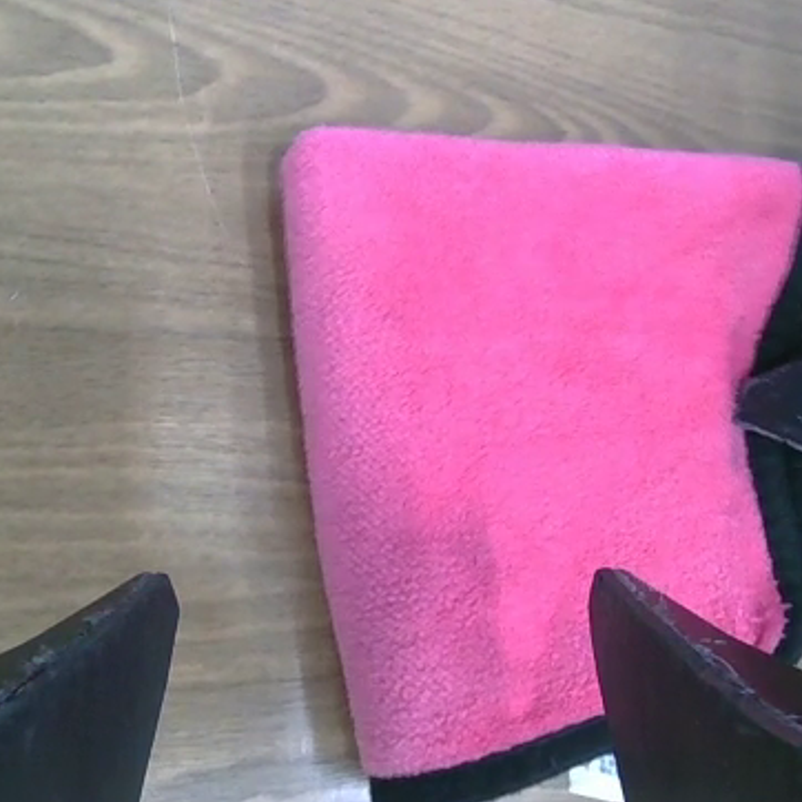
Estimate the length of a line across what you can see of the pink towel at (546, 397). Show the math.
Actual size ~ 16.1 cm
Opposite edges: (522, 787), (562, 146)
Size in pixels = sqrt((562 - 522)**2 + (787 - 146)**2) = 642 px
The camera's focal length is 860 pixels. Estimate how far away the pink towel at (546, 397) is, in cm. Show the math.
Distance = focal length * actual size / size in pixels = 860 * 16.1 / 642 = 21.6 cm
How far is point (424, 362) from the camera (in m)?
0.203
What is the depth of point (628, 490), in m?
0.227
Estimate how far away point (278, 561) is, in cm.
20.0
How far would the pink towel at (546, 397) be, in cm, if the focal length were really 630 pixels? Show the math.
Distance = focal length * actual size / size in pixels = 630 * 16.1 / 642 = 15.8 cm
